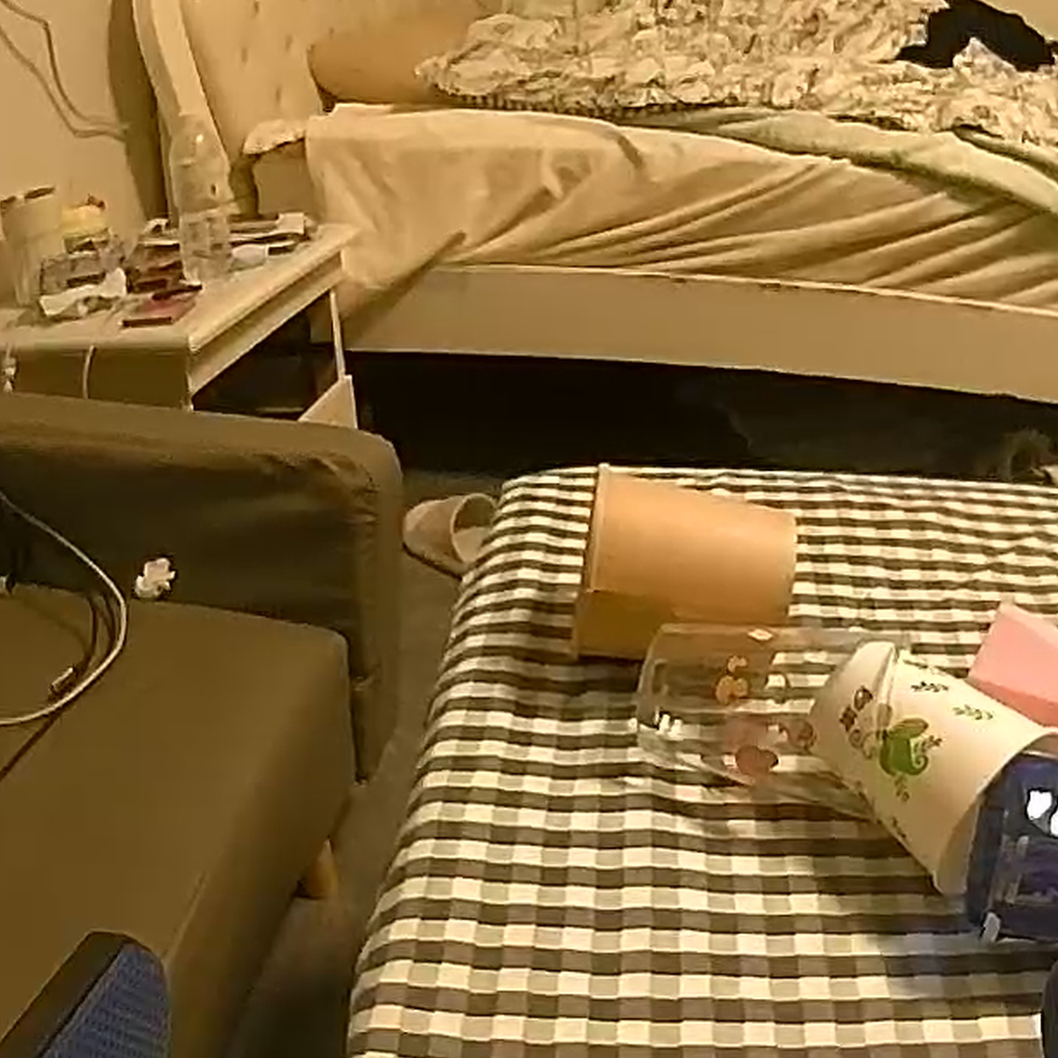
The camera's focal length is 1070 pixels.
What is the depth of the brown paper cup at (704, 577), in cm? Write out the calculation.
Physical size: about 8.5 cm
Edges: (585, 560), (790, 590)
Size in the image = sqrt((790 - 585)^2 + (590 - 560)^2) = 207 px
Depth = focal length * physical size / size in the image = 1070 * 8.5 / 207 = 43.9 cm
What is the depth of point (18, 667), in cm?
81.0
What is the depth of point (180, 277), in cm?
115.0
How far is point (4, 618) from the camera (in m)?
0.867
